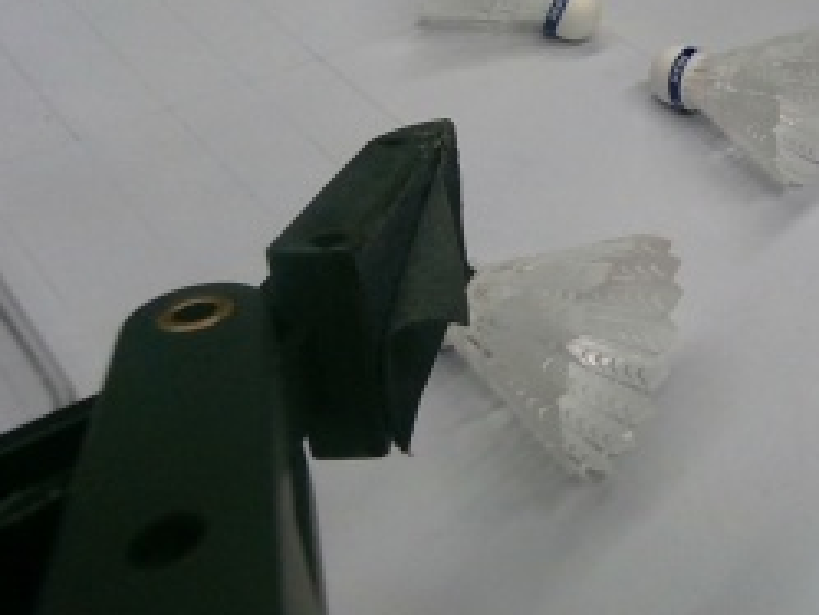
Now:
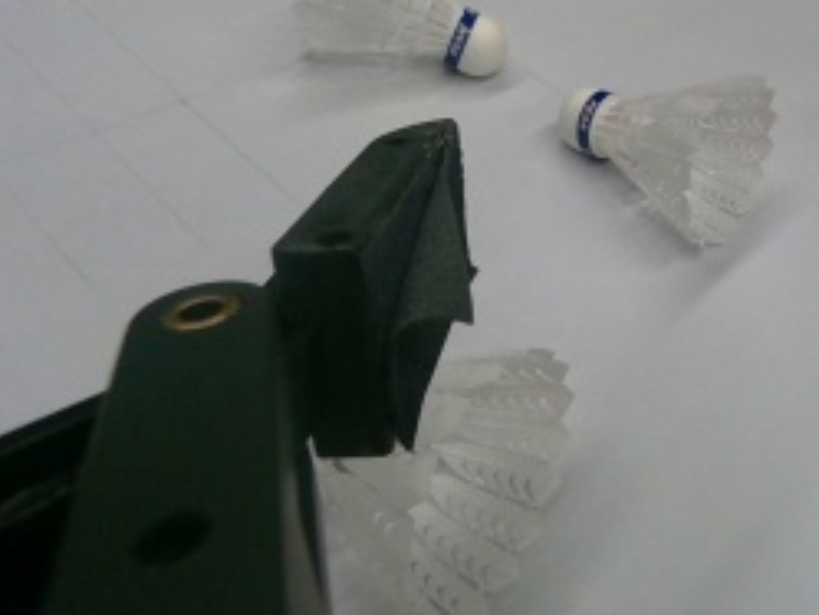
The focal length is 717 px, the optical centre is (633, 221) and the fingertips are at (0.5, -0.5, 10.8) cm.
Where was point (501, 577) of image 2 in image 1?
[621, 443]
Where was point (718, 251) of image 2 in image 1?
[800, 191]
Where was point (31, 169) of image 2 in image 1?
[201, 111]
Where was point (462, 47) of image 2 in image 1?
[560, 13]
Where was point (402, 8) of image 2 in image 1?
out of view
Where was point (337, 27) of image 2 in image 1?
out of view
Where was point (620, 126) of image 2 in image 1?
[709, 76]
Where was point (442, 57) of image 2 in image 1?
[541, 23]
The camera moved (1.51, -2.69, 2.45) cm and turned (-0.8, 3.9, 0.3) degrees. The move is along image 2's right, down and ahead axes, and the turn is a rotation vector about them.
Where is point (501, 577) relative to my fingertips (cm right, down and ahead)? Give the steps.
Same point in image 1: (621, 443)
Lens distortion: small
With the camera's turn undone = (621, 443) rotated by (0.8, -3.9, -0.3) degrees = (573, 433)
Parallax in y = 433 - 577 = -144 px
Pixels from centre = 433 - 221 = 212 px
Depth = (focal length * move down - pixels from centre * move ahead) / parallax = (717 * (-2.69) - 212 * 2.45) / (-144) = (-1928.73 - 519.4) / (-144) = -2448.13 / (-144) = 17.0 cm
Right of the camera = (x - centre x) * depth / focal length = (501 - 633) * 17.0 / 717 = -3.1 cm
Down from the camera = (y - centre y) * depth / focal length = (577 - 221) * 17.0 / 717 = 8.4 cm
From the fingertips = (right, down, depth) - fingertips = (-3.1, 8.4, 17.0) - (0.5, -0.5, 10.8) = (-3.6, 8.9, 6.2) cm
Between the fingers? no
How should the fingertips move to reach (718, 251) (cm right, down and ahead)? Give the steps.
Same point in image 1: (800, 191)
Lens distortion: small
With the camera's turn undone = (800, 191) rotated by (0.8, -3.9, -0.3) degrees = (749, 181)
Parallax in y = 181 - 251 = -70 px
Pixels from centre = 181 - 221 = -40 px
Depth = (focal length * move down - pixels from centre * move ahead) / parallax = (717 * (-2.69) - (-40) * 2.45) / (-70) = (-1928.73 - (-98)) / (-70) = -1830.73 / (-70) = 26.2 cm
Right of the camera = (x - centre x) * depth / focal length = (718 - 633) * 26.2 / 717 = 3.1 cm
Down from the camera = (y - centre y) * depth / focal length = (251 - 221) * 26.2 / 717 = 1.1 cm
From the fingertips = (right, down, depth) - fingertips = (3.1, 1.1, 26.2) - (0.5, -0.5, 10.8) = (2.6, 1.6, 15.4) cm
Between the fingers? no
